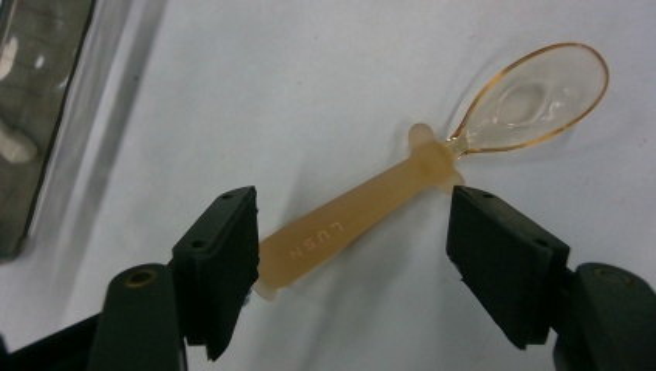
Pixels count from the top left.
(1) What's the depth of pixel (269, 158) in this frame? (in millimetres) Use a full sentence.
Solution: The z-distance from the camera to pixel (269, 158) is 126 mm.
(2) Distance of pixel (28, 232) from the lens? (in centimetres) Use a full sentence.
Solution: In this image, the depth of pixel (28, 232) is roughly 13.4 cm.
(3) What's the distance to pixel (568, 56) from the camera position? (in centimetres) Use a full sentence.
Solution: From the lens, pixel (568, 56) is about 11.5 cm away.
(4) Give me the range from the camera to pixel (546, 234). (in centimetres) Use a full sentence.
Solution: Pixel (546, 234) appears at a camera distance of 6.9 cm.
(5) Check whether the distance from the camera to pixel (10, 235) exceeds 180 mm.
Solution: Nope.
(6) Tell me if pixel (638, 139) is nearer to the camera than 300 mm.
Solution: Yep.
